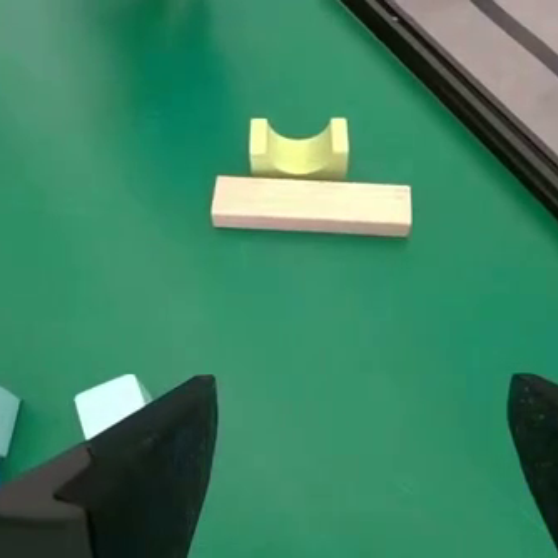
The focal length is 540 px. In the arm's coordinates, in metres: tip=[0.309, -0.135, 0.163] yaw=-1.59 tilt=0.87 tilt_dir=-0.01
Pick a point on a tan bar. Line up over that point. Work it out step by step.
Tan bar: at (313, 204)
Spot straight below the gripper: (333, 514)
Error right in the picture: about -0.009 m
Error up in the picture: about 0.174 m
Picture right, in the arm's axes = (cos(yaw), sin(yaw)) = (cos(-1.59), sin(-1.59)) = (-0.019, -1.000)
Picture up, in the arm's axes = (-sin(yaw), cos(yaw)) = (1.000, -0.019)
Move = error right * picture right + error up * picture up = -0.009 * (-0.019, -1.000) + 0.174 * (1.000, -0.019) = (0.174, 0.006) m
Target = tip + move = (0.309, -0.135) + (0.174, 0.006) = (0.483, -0.129) m
Distance to move = sqrt(0.174^2 + 0.006^2) = 0.174 m
Already lined up (within 0.02 m)? 0.174 >= 0.02, so no
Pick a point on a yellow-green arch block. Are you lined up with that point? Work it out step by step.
Yellow-green arch block: at (298, 146)
Spot straight below the gripper: (333, 514)
Error right in the picture: about -0.019 m
Error up in the picture: about 0.220 m
Picture right, in the arm's axes = (cos(yaw), sin(yaw)) = (cos(-1.59), sin(-1.59)) = (-0.019, -1.000)
Picture up, in the arm's axes = (-sin(yaw), cos(yaw)) = (1.000, -0.019)
Move = error right * picture right + error up * picture up = -0.019 * (-0.019, -1.000) + 0.220 * (1.000, -0.019) = (0.220, 0.015) m
Target = tip + move = (0.309, -0.135) + (0.220, 0.015) = (0.529, -0.120) m
Distance to move = sqrt(0.220^2 + 0.015^2) = 0.221 m
Lined up (within 0.02 m)? 0.221 >= 0.02, so no
